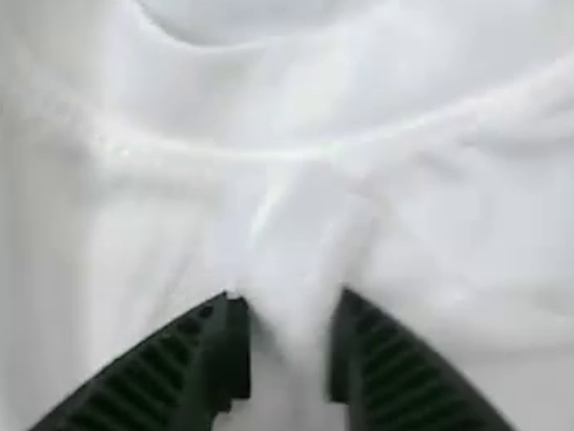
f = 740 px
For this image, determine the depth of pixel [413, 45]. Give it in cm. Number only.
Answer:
12.0
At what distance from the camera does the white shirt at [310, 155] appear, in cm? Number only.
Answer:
12.4
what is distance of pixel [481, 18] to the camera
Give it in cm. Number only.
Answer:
11.8
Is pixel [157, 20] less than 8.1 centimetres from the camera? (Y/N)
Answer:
N
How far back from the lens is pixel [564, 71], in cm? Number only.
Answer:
11.9
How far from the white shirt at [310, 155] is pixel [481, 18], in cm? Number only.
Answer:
3.5
